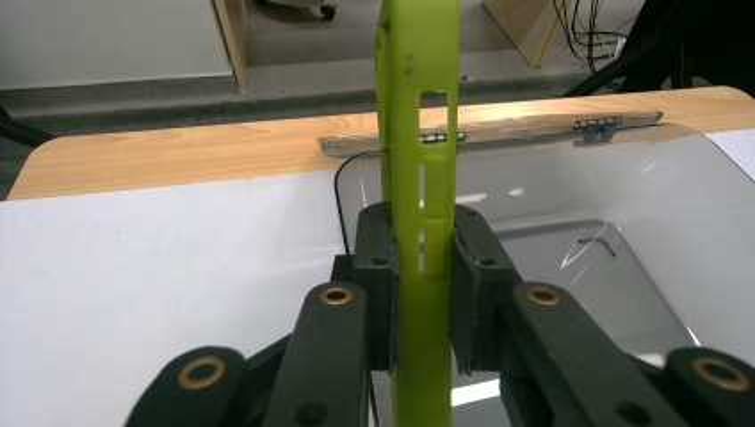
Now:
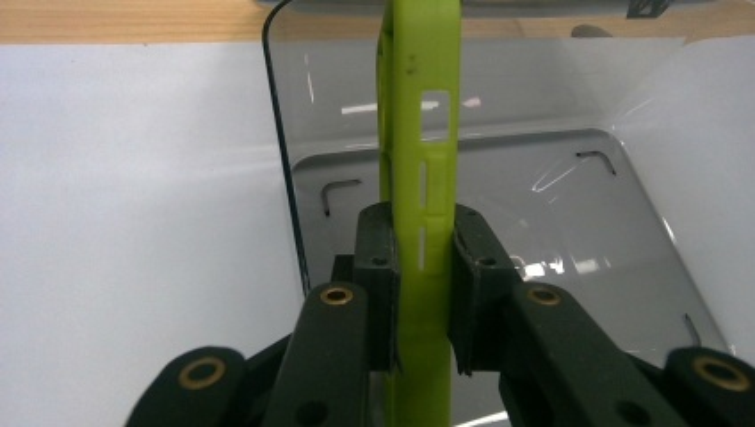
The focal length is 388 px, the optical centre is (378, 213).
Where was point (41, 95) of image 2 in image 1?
[184, 217]
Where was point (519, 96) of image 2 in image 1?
[527, 197]
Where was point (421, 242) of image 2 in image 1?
moved
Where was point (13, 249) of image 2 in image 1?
[165, 323]
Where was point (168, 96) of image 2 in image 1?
[264, 213]
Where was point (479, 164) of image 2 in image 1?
hidden
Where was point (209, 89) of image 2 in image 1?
[291, 206]
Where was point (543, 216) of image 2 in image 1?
hidden
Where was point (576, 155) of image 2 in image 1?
[578, 242]
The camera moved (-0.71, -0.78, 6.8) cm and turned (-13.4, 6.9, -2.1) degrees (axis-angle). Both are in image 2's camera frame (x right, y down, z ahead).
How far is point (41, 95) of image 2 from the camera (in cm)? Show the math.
Same point in image 1: (184, 217)
Lens distortion: small
With the camera's turn undone = (184, 217) rotated by (13.4, -6.9, 2.1) degrees = (116, 113)
Parallax in x = 116 - 41 = 75 px
Pixels from centre = 116 - 378 = -262 px
Depth = (focal length · move right - pixels from centre · move ahead) / parallax = (388 · (-0.71) - (-262) · 6.8) / 75 = (-275.48 - (-1781.6)) / 75 = 1506.12 / 75 = 20.1 cm
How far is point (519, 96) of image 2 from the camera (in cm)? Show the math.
Same point in image 1: (527, 197)
Lens distortion: small
With the camera's turn undone = (527, 197) rotated by (13.4, -6.9, 2.1) degrees = (482, 111)
Parallax in x = 482 - 519 = -37 px
Pixels from centre = 482 - 378 = 104 px
Depth = (focal length · move right - pixels from centre · move ahead) / parallax = (388 · (-0.71) - 104 · 6.8) / (-37) = (-275.48 - 707.2) / (-37) = -982.68 / (-37) = 26.6 cm
